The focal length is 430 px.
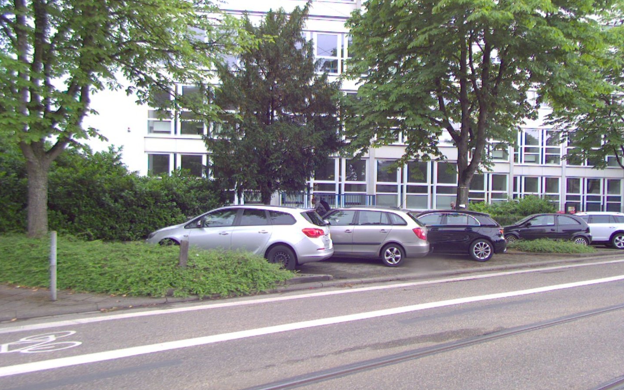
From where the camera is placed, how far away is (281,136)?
54.0ft

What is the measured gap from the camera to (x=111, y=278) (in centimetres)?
731

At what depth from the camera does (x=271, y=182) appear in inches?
615

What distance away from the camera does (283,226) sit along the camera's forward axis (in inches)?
373

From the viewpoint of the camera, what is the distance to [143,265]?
7445 millimetres

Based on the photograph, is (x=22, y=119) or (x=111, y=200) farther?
(x=111, y=200)

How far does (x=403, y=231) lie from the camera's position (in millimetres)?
10942

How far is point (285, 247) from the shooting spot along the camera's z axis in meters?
9.35

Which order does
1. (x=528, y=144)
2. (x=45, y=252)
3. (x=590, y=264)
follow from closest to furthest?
(x=45, y=252), (x=590, y=264), (x=528, y=144)

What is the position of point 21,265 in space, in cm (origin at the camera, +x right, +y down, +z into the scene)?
(-528, 123, 776)

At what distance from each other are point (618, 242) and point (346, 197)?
1315 cm

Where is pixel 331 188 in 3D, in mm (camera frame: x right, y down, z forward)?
(1110, -340, 24655)

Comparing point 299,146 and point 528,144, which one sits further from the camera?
point 528,144

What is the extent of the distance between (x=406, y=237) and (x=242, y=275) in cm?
482

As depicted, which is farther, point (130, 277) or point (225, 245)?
point (225, 245)

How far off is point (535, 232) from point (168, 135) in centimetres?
1866

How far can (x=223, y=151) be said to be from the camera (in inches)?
580

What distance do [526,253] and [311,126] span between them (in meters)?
8.28

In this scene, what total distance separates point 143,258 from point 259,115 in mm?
10931

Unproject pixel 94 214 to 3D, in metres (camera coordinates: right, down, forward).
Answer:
(-6.59, 0.57, 12.97)

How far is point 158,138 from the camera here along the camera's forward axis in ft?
77.6

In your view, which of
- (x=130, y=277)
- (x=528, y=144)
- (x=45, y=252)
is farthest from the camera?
(x=528, y=144)

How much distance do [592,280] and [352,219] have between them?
18.0 feet
